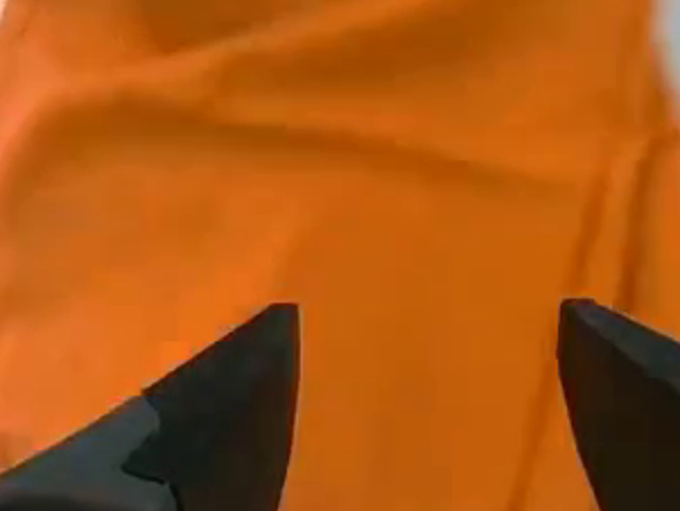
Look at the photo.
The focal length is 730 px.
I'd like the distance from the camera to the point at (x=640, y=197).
226 millimeters

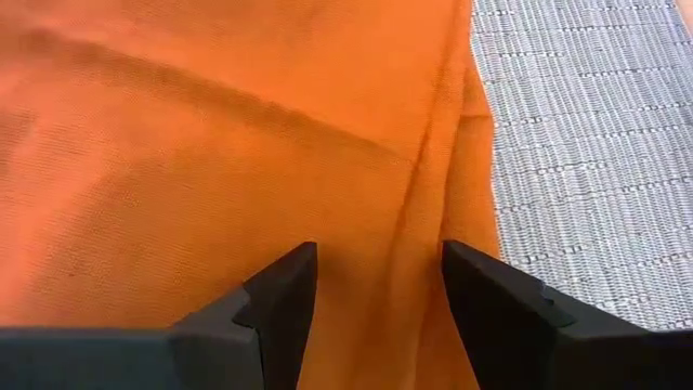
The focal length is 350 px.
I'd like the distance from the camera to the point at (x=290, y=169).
119 millimeters

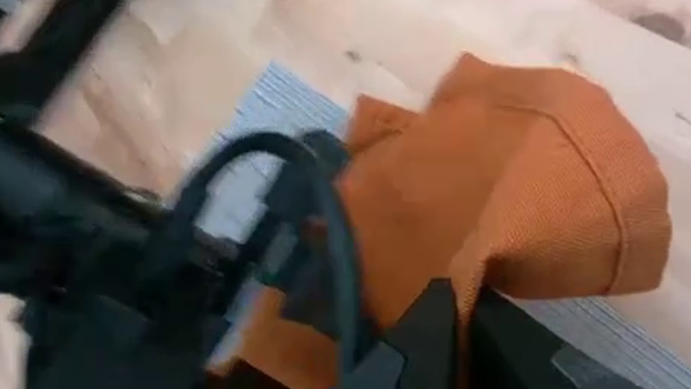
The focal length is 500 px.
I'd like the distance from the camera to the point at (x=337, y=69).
323 millimeters

